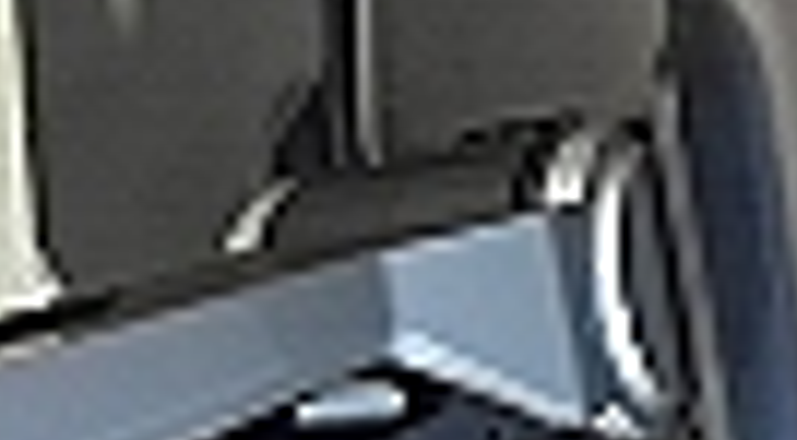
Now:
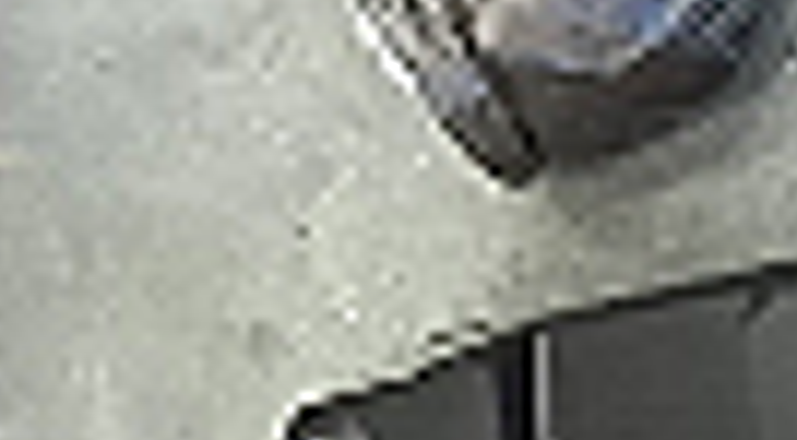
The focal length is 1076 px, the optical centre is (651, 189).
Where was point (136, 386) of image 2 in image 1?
out of view
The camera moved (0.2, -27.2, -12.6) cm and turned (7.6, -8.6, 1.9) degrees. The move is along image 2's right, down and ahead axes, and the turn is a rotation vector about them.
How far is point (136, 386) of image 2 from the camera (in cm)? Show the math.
Match in image 1: out of view, so can't triangulate
Estimated depth ≈ 137.3 cm
